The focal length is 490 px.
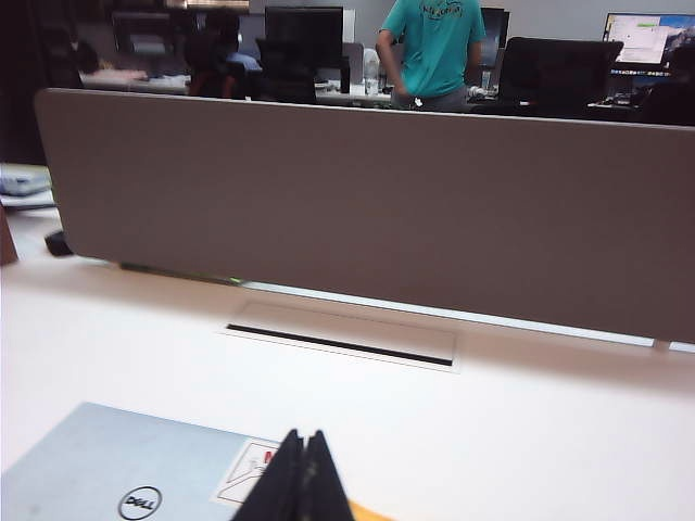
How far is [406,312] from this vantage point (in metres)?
0.88

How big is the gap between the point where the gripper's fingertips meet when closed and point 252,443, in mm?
510

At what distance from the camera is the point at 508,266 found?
0.78m

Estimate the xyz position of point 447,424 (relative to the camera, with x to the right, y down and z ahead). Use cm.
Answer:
(11.9, 21.0, 62.5)

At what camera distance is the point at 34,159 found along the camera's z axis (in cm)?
122.1

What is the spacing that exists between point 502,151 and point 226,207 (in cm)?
46.7

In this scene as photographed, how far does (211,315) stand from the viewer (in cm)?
85.6

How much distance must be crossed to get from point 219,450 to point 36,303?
1.781 ft

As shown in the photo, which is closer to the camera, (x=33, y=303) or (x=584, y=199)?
(x=584, y=199)

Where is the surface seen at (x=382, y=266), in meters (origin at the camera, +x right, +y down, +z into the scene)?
(0.049, 0.013, 0.837)

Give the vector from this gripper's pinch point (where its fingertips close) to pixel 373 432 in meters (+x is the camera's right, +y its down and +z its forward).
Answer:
(0.033, 0.177, 0.515)

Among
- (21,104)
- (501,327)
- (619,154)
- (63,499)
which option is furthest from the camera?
(21,104)

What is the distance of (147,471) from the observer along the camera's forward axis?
52.6 cm

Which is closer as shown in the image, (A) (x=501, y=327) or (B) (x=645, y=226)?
(B) (x=645, y=226)

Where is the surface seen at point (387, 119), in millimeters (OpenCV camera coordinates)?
(49, -204, 724)

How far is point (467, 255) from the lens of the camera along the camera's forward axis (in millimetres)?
787

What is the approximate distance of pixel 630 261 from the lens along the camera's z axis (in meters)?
0.72

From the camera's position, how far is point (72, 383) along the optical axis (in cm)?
68.5

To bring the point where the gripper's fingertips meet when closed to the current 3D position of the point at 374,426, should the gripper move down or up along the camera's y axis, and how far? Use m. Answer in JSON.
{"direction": "down", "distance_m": 0.172}

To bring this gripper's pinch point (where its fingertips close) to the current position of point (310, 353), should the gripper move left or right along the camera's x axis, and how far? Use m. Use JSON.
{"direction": "left", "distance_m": 0.058}

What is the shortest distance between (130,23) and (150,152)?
4.05m

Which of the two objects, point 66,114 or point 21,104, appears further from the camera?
point 21,104

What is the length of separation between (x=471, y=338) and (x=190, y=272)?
0.54 m

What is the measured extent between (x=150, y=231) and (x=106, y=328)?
20.6cm

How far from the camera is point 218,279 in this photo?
977 millimetres

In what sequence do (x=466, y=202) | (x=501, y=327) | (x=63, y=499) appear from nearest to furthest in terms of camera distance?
1. (x=63, y=499)
2. (x=466, y=202)
3. (x=501, y=327)

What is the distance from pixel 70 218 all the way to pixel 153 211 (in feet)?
0.66
